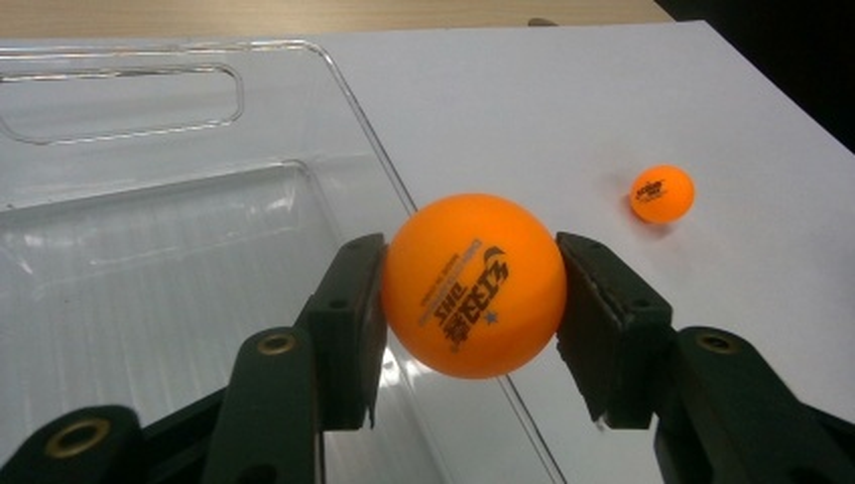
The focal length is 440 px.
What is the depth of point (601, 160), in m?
0.335
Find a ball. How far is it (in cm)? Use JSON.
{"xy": [664, 186], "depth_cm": 28.4}
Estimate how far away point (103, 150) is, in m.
0.218
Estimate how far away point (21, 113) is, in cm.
21.7
